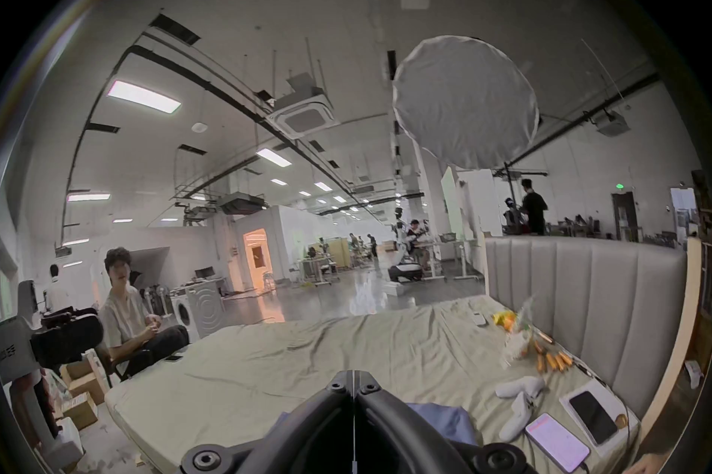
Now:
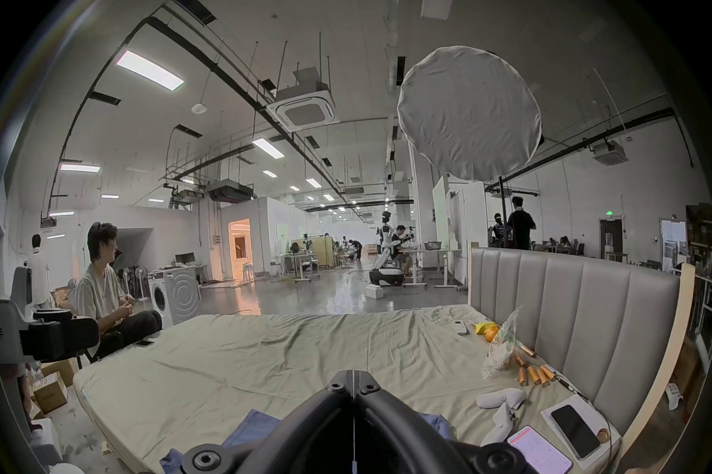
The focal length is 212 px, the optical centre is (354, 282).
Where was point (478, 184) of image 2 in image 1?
[485, 172]
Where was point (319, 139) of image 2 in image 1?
[323, 142]
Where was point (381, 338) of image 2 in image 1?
[402, 336]
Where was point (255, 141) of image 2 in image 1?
[260, 152]
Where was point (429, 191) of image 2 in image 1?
[438, 182]
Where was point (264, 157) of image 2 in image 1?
[271, 167]
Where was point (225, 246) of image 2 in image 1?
[243, 257]
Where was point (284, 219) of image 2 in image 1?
[298, 225]
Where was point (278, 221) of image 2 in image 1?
[293, 227]
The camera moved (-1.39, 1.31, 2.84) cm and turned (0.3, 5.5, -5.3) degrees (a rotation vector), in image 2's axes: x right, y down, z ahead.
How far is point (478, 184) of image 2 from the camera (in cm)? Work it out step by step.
Match in image 1: (485, 172)
Lens distortion: too large to triangulate
Depth: about 240.4 cm
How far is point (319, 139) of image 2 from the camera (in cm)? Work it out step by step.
Match in image 1: (323, 142)
Lens distortion: too large to triangulate
Depth: about 669.6 cm
